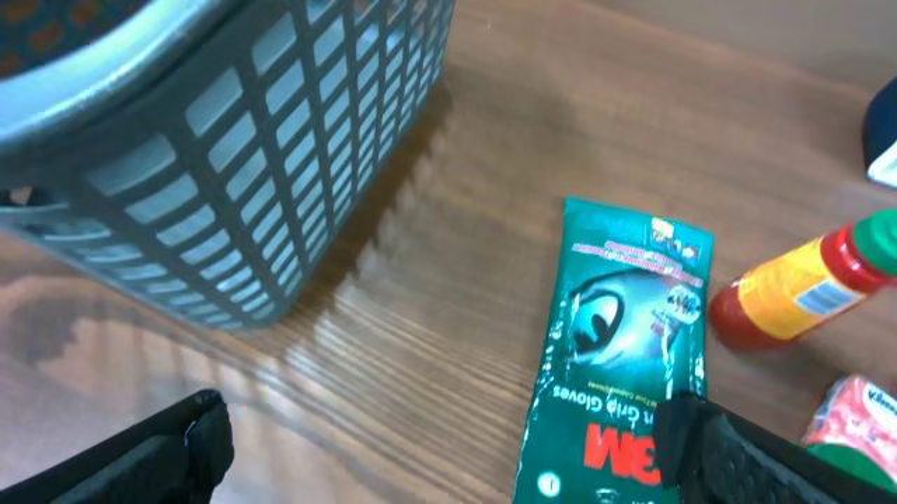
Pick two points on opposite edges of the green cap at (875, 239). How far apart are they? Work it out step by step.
Physical size ≈ 3.2 cm
Edge pixels: (875, 213), (875, 266)
Apparent size = 266 - 213 = 53 px
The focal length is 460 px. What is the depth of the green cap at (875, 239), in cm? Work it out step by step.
Depth = focal length × physical size / apparent size = 460 × 3.2 / 53 = 27.8 cm
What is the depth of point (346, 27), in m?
0.226
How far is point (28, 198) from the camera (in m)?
0.142
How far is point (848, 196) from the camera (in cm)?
47.5
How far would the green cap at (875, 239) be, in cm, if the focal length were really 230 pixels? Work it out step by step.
Depth = focal length × physical size / apparent size = 230 × 3.2 / 53 = 13.9 cm
